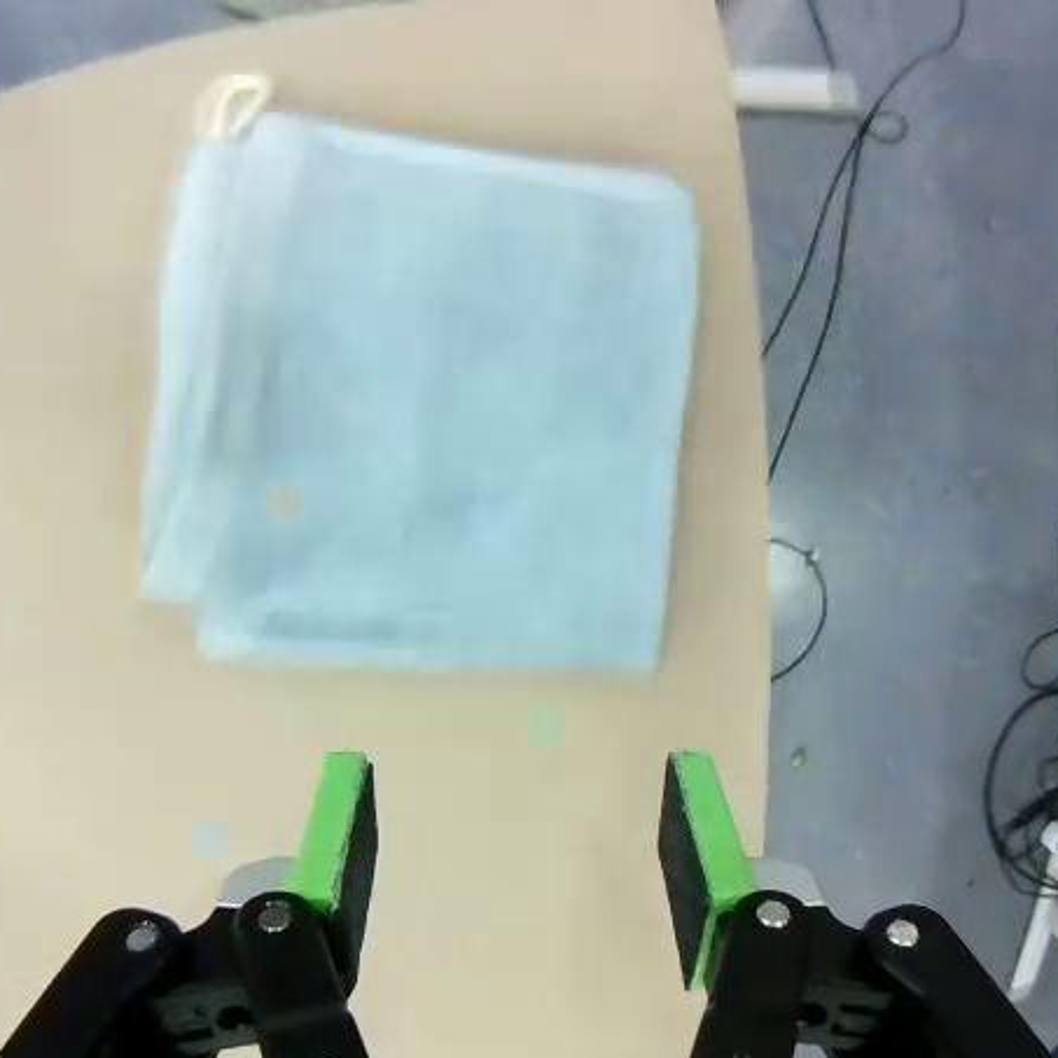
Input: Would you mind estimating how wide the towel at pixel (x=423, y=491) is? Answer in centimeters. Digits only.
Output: 17.7
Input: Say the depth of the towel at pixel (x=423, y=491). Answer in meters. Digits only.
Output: 0.277
